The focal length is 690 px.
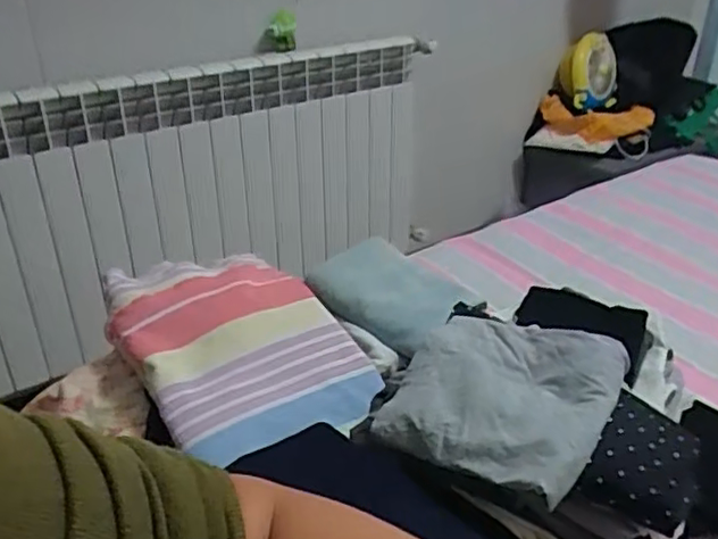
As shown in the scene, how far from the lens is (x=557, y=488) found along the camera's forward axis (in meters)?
0.655

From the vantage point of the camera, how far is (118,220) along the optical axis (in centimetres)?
155.2

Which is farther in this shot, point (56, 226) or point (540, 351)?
point (56, 226)

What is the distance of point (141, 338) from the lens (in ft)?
3.273

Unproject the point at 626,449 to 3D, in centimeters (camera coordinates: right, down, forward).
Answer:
(26.5, 17.8, 67.8)

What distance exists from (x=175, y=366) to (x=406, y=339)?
0.347 m

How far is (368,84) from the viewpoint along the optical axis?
2.106 metres

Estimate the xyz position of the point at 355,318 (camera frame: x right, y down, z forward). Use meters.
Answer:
(-0.006, 0.077, 1.073)

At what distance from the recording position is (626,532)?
0.647 metres

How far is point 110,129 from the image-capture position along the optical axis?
1.473 metres

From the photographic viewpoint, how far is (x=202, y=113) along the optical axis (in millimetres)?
1667

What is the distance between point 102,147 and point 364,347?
2.628 feet

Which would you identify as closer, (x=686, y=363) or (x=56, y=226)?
(x=686, y=363)

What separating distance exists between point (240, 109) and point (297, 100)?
32.8 cm

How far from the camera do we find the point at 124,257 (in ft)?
5.178

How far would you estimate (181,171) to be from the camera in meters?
1.563

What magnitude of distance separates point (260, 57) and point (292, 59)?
8.0 cm

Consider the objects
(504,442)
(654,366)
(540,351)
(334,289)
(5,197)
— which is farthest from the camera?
(5,197)

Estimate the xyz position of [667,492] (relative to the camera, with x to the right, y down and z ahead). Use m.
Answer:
(0.288, 0.208, 0.638)

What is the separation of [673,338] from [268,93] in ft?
3.733

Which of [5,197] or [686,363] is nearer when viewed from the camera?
[686,363]

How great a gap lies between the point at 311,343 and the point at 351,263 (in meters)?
0.187

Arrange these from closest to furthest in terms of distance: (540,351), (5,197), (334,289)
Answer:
(540,351) < (334,289) < (5,197)
